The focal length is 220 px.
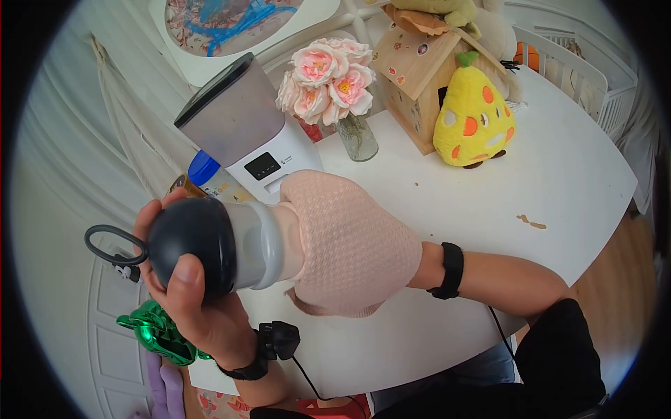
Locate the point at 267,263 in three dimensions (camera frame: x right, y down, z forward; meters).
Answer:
(-0.053, 0.042, 0.145)

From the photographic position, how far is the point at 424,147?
0.430 meters

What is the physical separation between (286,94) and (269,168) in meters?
0.157

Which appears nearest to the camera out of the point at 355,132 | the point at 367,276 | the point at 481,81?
the point at 367,276

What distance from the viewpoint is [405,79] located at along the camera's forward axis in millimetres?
323

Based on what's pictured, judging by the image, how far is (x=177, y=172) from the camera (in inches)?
26.97

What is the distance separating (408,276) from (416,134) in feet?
1.126

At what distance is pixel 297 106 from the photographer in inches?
13.33

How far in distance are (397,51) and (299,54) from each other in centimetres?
20.8

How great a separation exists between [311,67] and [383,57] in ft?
0.682

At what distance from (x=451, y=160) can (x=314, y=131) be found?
1.530 feet

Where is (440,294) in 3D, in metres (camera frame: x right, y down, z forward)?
(0.117, 0.105, 0.219)

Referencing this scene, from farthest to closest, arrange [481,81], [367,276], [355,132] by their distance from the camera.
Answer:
[355,132], [481,81], [367,276]

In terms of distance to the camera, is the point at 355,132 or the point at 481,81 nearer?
the point at 481,81

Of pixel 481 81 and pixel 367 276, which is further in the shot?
pixel 481 81

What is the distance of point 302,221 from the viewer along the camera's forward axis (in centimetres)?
17.3

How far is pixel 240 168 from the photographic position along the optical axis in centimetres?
39.7

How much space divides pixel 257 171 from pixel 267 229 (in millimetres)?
300

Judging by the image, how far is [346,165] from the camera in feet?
1.624

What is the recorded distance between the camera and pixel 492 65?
277mm

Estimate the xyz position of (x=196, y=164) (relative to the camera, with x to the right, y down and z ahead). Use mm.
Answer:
(-357, -100, 437)

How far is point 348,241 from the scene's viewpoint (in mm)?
184
